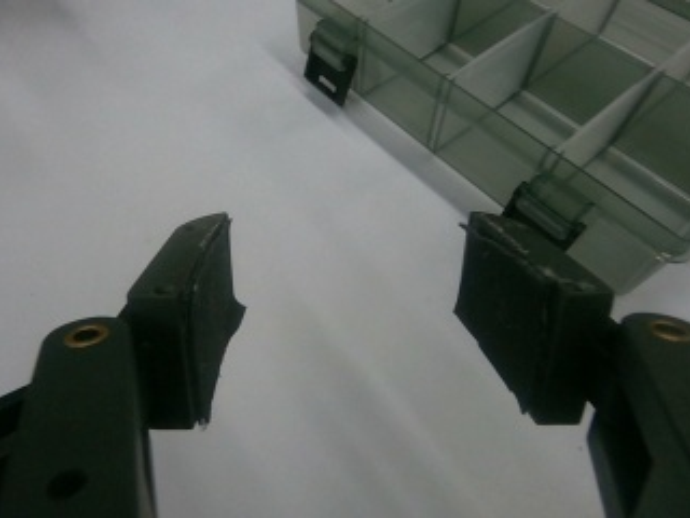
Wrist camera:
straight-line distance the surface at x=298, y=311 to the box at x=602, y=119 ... 130 mm
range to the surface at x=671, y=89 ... 183 mm
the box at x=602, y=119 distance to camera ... 173 mm
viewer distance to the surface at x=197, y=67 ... 245 mm
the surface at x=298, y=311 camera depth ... 177 mm
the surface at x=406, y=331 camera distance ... 174 mm
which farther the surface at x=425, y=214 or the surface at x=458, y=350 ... The surface at x=425, y=214
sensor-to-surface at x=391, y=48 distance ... 189 mm
